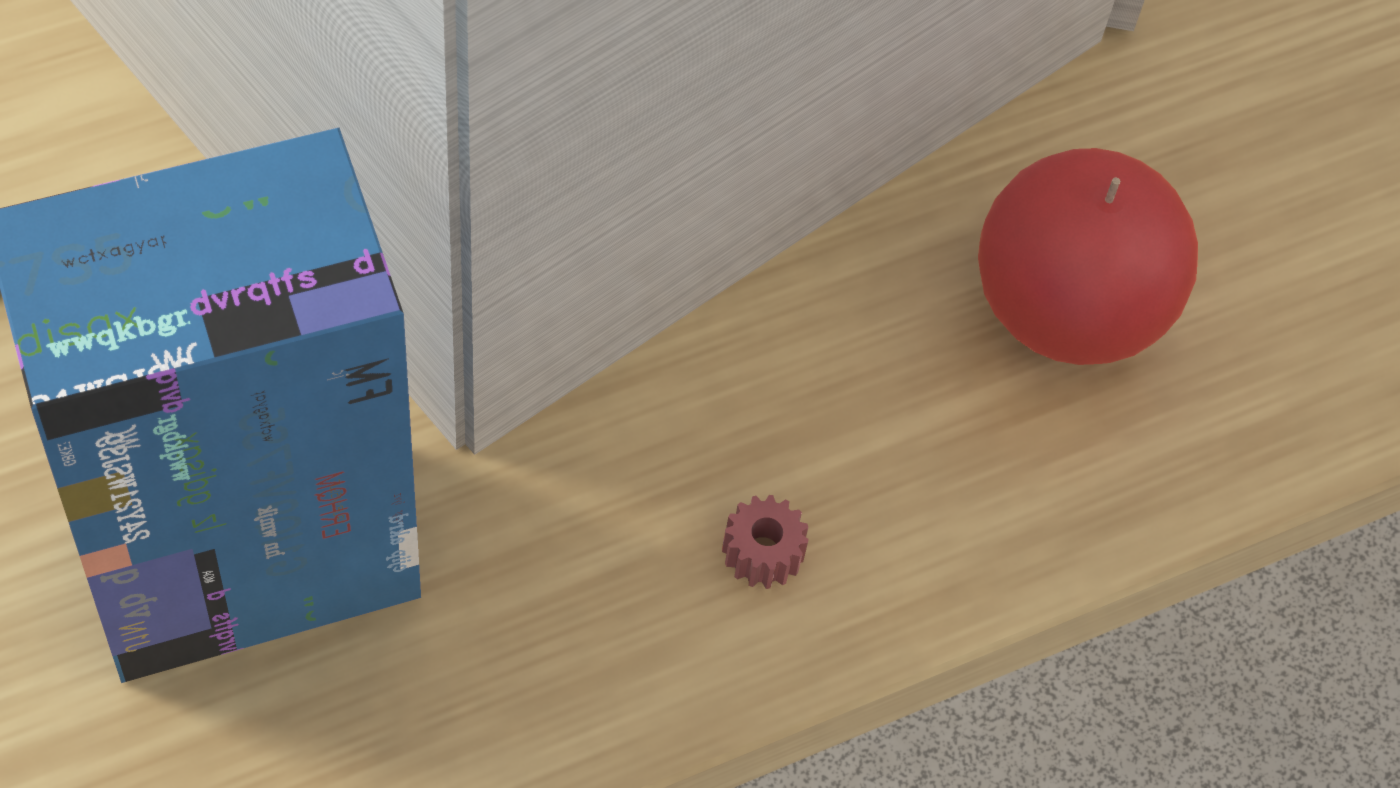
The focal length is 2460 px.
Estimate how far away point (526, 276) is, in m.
0.702
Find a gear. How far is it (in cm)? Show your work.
Position in the image: (767, 526)
Edges: (754, 585), (775, 501)
Size in pixels = √((775 − 754)² + (585 − 501)²) = 87 px
Physical size ≈ 2.6 cm
Distance from the camera = focal length × physical size ÷ size in pixels = 2460 × 2.6 ÷ 87 = 73.5 cm
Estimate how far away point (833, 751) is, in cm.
143.3
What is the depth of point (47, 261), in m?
0.601
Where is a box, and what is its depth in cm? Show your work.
Position in the image: (219, 397)
Edges: (45, 450), (405, 347)
Size in pixels = √((405 − 45)² + (450 − 347)²) = 374 px
Physical size ≈ 9.1 cm
Distance from the camera = focal length × physical size ÷ size in pixels = 2460 × 9.1 ÷ 374 = 59.9 cm
